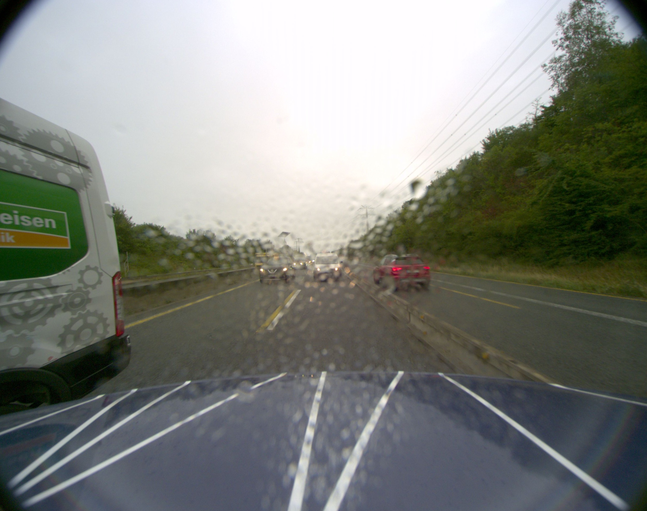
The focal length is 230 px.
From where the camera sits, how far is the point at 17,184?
1.61 m

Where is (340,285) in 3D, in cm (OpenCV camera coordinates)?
(87, 156, 1303)

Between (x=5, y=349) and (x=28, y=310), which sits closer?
(x=5, y=349)

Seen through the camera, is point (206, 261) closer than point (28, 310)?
No

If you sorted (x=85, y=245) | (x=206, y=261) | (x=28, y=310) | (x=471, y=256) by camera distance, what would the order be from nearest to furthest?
1. (x=28, y=310)
2. (x=85, y=245)
3. (x=471, y=256)
4. (x=206, y=261)

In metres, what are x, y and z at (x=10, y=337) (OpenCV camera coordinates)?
(-2.04, 0.51, 1.48)

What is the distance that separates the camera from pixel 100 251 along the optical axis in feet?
6.90

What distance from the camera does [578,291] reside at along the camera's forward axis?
846cm

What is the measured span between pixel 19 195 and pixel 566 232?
58.2 ft

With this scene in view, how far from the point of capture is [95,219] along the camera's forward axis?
78.5 inches

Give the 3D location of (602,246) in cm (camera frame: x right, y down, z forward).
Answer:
(1308, -56, 1069)

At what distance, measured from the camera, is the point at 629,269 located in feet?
30.6

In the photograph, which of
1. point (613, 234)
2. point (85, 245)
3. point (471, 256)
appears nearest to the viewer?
point (85, 245)

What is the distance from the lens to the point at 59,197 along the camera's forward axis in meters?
1.83

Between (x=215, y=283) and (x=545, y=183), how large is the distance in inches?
758

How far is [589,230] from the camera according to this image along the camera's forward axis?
33.9 ft

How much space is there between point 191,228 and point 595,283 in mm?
72266

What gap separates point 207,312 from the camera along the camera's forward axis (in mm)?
7436

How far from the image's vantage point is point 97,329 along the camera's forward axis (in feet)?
6.70

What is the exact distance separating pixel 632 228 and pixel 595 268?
2.05 meters

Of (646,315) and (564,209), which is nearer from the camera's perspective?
(646,315)

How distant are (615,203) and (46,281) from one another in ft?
63.6

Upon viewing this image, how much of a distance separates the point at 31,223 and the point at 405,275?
25.5 feet
